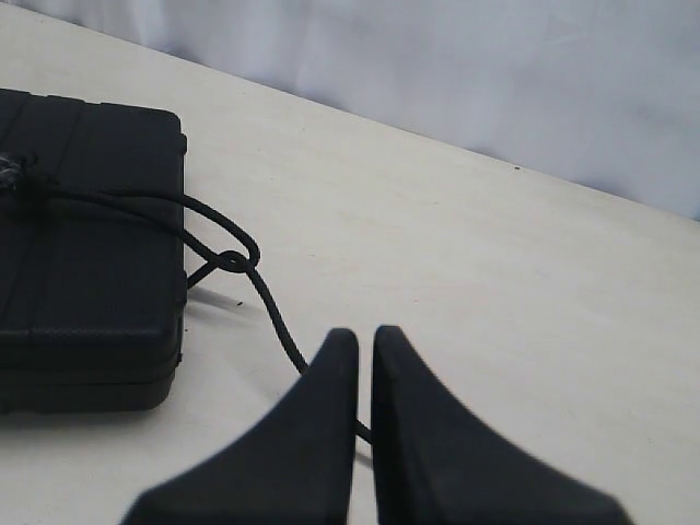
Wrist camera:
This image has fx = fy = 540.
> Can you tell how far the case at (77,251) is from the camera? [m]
The case at (77,251) sits about 0.283 m away.
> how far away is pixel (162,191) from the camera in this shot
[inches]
Approximately 13.0 in.
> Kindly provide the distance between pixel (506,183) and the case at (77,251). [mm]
Approximately 514 mm.
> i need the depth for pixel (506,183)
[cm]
It's roughly 66.5 cm from the lens.
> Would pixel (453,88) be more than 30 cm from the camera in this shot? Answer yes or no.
yes
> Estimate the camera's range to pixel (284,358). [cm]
Pixel (284,358) sits about 34.7 cm away.
